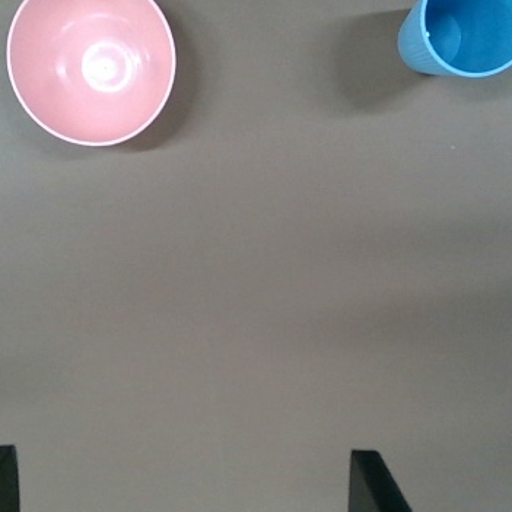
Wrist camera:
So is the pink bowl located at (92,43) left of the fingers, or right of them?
Left.

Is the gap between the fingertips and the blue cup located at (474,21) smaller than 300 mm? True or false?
False.

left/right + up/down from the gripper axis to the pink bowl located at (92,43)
10.1 cm left, 20.4 cm up.

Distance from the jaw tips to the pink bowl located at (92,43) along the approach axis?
34.7 cm.

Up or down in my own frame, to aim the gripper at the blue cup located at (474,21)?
Up.

